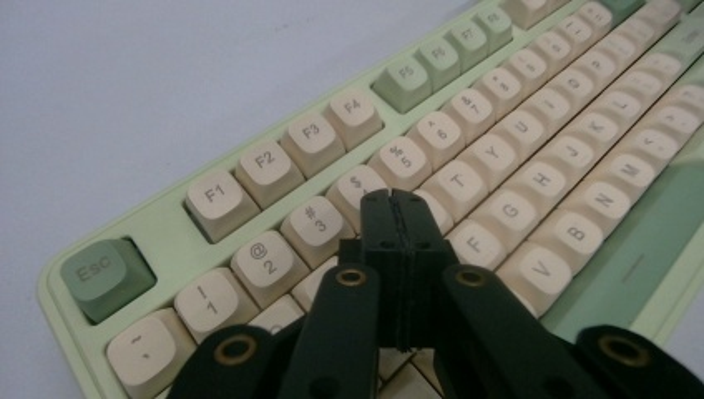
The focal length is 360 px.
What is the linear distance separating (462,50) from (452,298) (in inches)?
4.92

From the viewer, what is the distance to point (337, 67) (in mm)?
201

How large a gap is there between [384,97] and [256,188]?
0.07 m

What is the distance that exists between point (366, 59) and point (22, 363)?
0.20m

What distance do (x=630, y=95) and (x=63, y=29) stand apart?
305 mm

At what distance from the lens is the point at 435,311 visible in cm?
7.2

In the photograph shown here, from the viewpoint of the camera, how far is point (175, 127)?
177 millimetres

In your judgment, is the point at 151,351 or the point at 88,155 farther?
the point at 88,155

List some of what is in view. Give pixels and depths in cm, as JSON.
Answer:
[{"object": "green Esc key", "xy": [107, 275], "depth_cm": 9.9}]

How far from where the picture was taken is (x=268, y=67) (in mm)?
201

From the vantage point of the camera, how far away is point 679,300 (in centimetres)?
11.3

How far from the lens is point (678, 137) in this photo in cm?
13.9

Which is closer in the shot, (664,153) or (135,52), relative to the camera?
(664,153)

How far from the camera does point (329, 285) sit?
6.8 centimetres

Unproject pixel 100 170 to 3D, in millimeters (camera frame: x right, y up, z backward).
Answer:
(-115, 14, -164)

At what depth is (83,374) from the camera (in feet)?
0.31

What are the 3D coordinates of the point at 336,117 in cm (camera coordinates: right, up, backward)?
(-0.6, 3.0, -13.0)

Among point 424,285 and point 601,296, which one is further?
point 601,296
